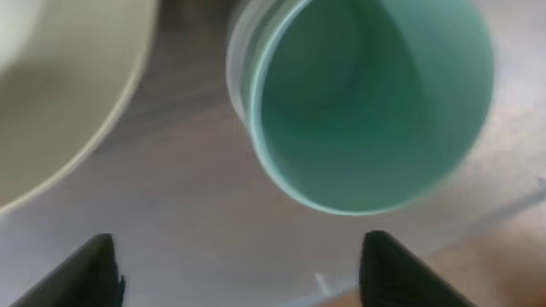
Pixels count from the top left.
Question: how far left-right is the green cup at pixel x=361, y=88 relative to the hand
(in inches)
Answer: Seen from the wrist camera, the green cup at pixel x=361, y=88 is offset from the fingertips by 2.1 in right.

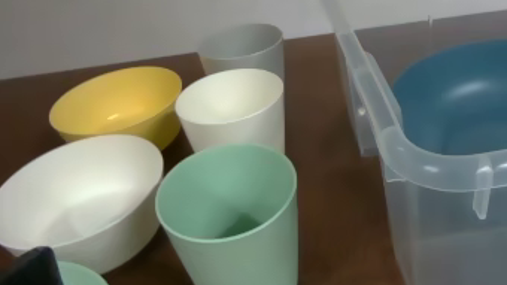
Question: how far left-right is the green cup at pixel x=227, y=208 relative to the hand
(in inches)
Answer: Seen from the wrist camera, the green cup at pixel x=227, y=208 is offset from the fingertips by 1.8 in left.

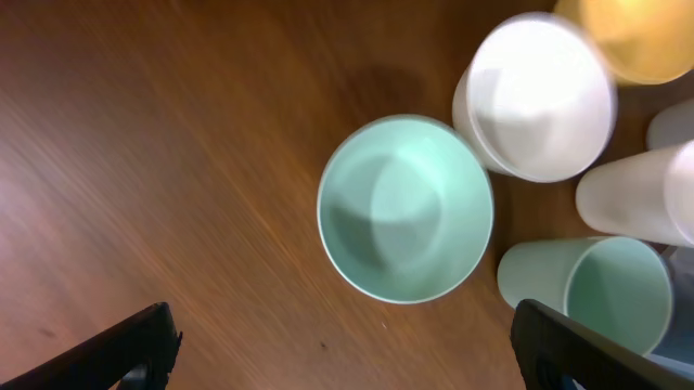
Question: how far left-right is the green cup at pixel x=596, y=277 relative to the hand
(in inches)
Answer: Seen from the wrist camera, the green cup at pixel x=596, y=277 is offset from the fingertips by 6.7 in right.

